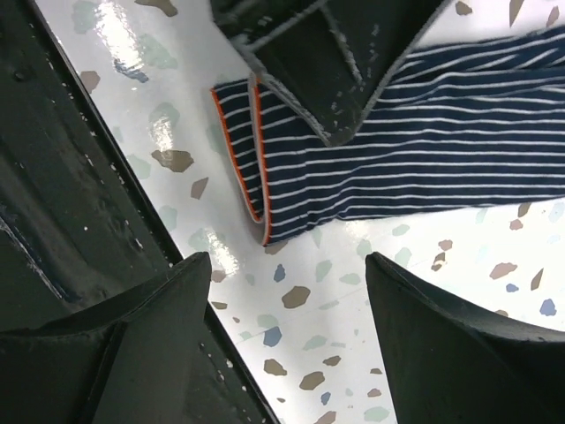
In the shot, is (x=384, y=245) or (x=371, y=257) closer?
(x=371, y=257)

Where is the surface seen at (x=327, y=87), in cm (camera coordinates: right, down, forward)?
(1.3, -4.6, 12.1)

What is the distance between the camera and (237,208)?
19.7 centimetres

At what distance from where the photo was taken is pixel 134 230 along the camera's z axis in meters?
0.189

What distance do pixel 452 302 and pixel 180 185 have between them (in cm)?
14.6

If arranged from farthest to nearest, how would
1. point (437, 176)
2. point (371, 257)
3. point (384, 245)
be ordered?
point (384, 245), point (437, 176), point (371, 257)

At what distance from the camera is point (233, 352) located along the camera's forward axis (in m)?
0.228

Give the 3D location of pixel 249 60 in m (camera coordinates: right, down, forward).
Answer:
(-0.011, -0.042, 0.092)

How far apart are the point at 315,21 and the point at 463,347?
0.295 ft

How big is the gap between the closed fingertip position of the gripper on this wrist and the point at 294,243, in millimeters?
61

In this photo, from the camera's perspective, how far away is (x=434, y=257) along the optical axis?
230 millimetres

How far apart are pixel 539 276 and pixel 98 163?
29.7 centimetres

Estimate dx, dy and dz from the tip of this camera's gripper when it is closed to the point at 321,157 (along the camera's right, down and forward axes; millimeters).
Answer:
(17, -47, 19)

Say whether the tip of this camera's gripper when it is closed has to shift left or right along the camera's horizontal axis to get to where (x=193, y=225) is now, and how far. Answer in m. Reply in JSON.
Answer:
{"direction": "left", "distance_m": 0.053}

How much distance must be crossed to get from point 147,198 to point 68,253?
0.052 meters

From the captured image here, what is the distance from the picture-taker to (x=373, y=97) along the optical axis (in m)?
0.133

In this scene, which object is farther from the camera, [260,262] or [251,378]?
[251,378]

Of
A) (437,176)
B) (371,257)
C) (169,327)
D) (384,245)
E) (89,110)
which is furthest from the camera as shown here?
(384,245)

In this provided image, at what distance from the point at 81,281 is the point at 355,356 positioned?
0.183 metres

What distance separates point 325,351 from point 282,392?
4.4 cm

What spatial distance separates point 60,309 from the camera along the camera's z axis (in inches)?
7.61

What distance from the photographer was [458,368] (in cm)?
6.7

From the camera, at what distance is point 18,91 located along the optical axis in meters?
0.160

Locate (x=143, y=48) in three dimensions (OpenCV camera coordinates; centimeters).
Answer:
(-7.0, -8.1, 16.4)

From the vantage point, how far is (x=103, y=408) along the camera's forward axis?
6.8 centimetres

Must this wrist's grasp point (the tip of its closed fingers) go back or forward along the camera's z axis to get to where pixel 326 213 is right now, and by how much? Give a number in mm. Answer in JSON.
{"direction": "forward", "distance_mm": 31}

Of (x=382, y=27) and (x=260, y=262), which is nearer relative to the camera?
(x=382, y=27)
